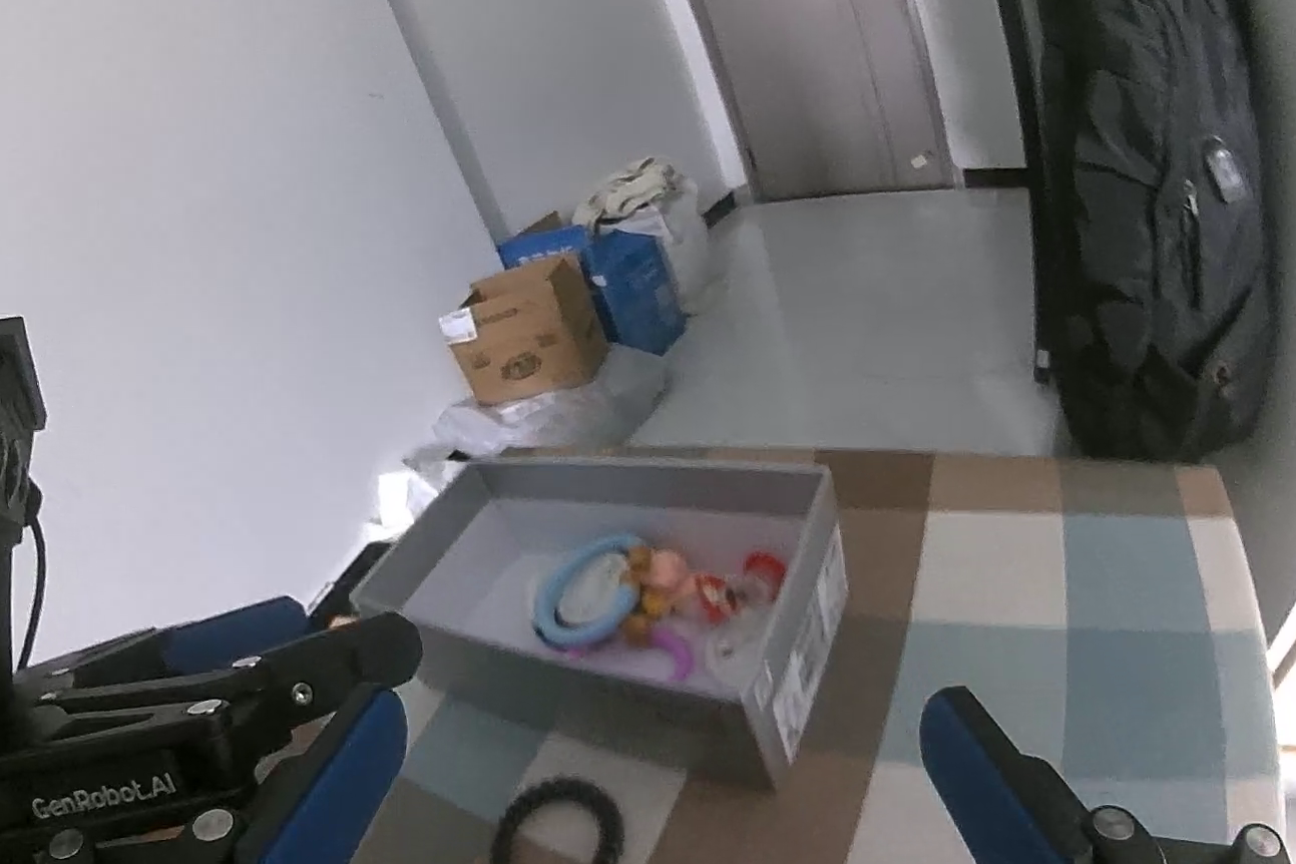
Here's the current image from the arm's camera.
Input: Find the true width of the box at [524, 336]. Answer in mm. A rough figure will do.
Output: 287 millimetres
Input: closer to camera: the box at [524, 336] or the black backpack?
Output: the black backpack
